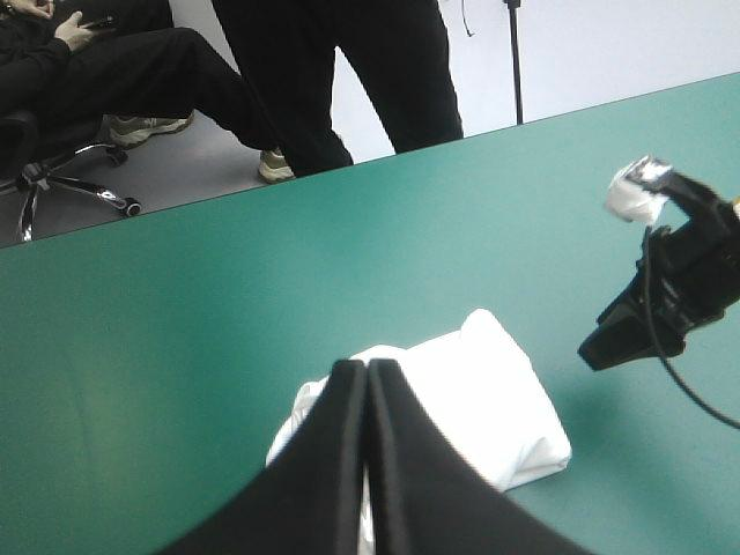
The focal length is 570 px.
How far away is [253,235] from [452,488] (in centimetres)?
62.3

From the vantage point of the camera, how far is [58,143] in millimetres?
1489

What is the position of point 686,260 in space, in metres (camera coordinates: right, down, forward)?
(0.210, 0.008, 0.377)

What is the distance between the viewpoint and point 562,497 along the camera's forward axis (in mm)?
476

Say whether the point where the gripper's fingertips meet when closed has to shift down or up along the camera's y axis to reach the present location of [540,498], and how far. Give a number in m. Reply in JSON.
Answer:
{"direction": "down", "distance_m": 0.175}

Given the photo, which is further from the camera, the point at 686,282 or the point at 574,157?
the point at 574,157

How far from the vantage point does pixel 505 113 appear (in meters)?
1.886

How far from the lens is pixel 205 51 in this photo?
5.186 feet

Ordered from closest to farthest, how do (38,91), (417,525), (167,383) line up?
(417,525) → (167,383) → (38,91)

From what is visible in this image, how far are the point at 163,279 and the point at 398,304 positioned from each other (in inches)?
10.46

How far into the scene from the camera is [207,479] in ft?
1.655

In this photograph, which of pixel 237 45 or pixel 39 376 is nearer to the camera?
pixel 39 376

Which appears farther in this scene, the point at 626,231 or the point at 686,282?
the point at 626,231

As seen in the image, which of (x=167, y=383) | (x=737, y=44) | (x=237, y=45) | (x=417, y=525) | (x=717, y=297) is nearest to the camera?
(x=417, y=525)

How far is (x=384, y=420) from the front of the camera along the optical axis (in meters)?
0.091

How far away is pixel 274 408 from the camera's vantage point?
0.541 m

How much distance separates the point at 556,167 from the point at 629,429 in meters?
0.333

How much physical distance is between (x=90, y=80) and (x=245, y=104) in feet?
1.364

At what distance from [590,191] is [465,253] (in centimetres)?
17.8

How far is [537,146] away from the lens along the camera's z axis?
0.737m

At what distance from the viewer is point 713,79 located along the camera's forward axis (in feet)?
2.600

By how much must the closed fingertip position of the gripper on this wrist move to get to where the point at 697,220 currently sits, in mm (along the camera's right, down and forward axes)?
(211, -50, 250)

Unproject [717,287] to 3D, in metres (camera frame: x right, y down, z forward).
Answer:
(0.225, 0.024, 0.369)

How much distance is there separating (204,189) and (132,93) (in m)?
0.430

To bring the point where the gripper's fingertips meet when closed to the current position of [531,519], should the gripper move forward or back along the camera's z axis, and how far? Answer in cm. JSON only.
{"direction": "back", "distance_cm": 5.5}

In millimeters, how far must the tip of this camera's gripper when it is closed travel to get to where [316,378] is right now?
450

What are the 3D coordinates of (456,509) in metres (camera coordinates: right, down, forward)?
(0.011, 0.030, 0.067)
